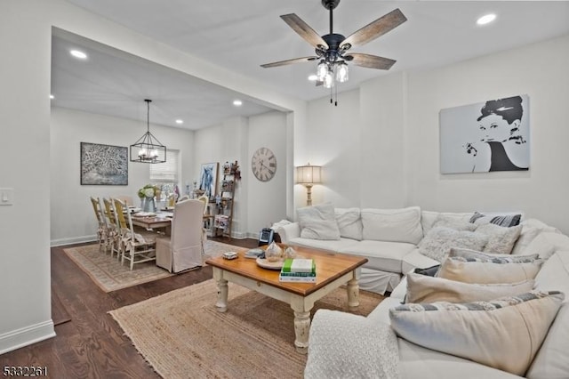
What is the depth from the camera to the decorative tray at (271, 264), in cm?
222.5
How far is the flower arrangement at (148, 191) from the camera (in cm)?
463.7
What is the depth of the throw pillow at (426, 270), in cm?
142.3
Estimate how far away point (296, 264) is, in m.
2.039
